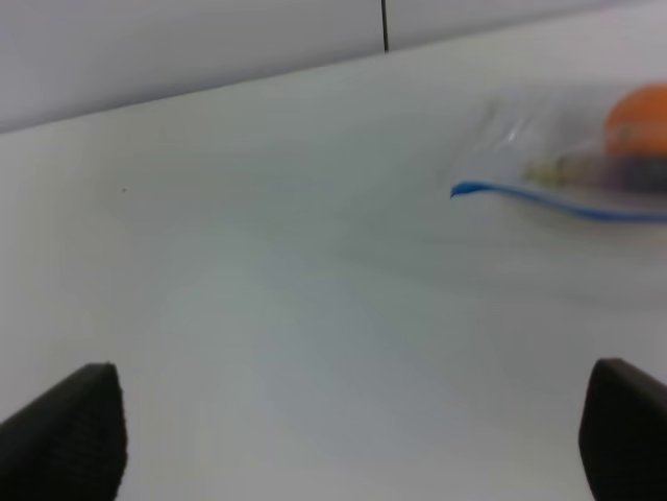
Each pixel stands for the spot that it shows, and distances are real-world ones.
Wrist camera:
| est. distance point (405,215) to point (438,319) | 10cm |
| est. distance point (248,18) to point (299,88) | 8cm |
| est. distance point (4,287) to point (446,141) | 39cm |
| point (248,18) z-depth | 62cm |
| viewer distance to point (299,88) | 62cm |
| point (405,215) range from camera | 53cm |
